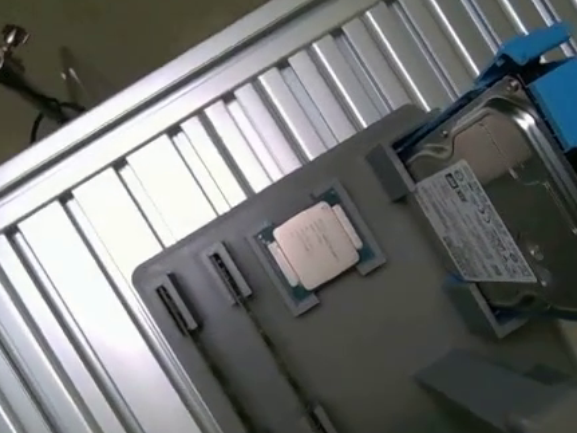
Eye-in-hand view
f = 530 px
required jaw opening for the square silver processor chip at (316,244)	47 mm
lens-to-blue bracket at (574,102) distance	170 mm
the blue bracket at (574,102) → the square silver processor chip at (316,244) length	160 mm
the square silver processor chip at (316,244) distance to camera	309 mm
